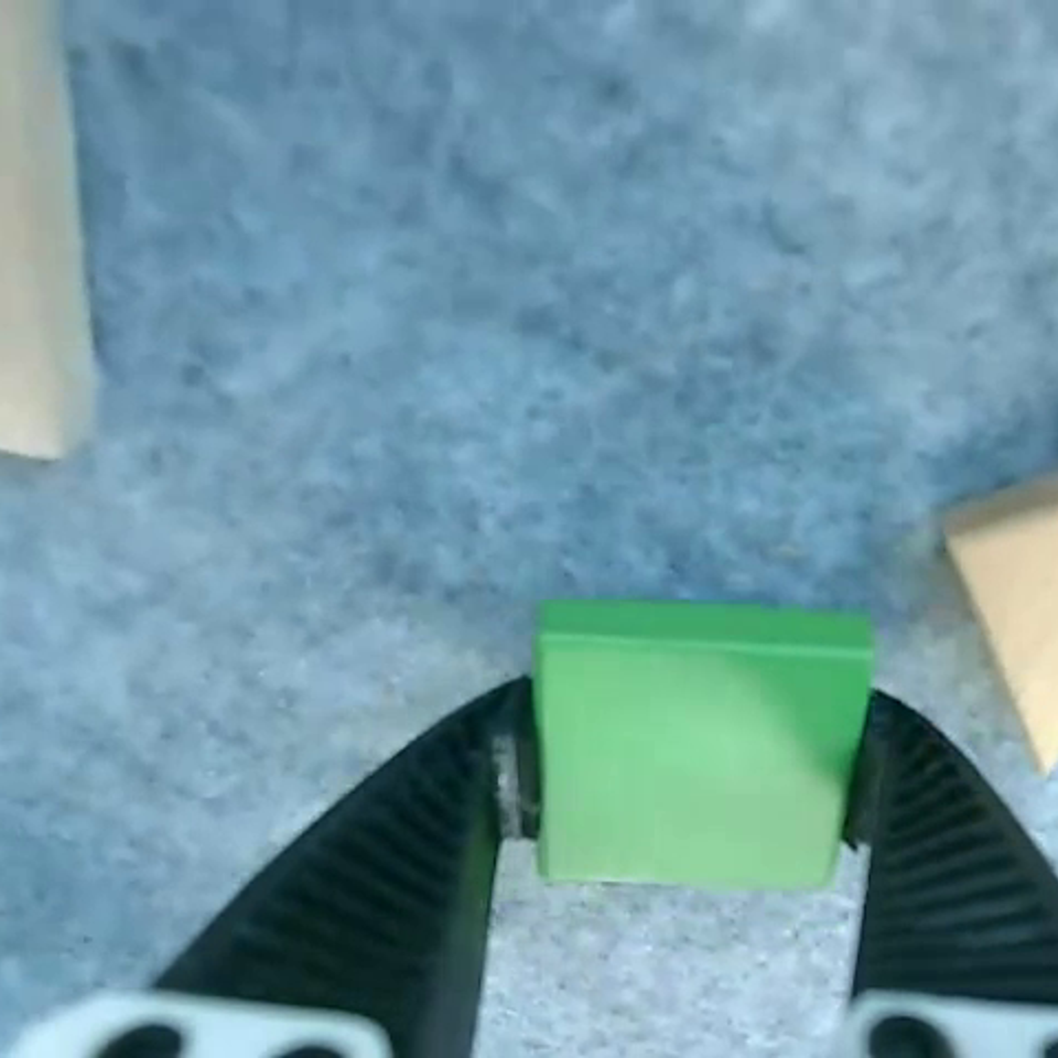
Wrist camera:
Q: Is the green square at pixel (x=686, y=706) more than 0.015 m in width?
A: yep
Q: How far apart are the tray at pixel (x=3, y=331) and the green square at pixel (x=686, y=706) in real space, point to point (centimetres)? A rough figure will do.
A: 8 cm
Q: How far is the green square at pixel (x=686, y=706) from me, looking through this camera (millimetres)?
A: 107 mm
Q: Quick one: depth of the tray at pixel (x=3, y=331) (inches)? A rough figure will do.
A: 4 in
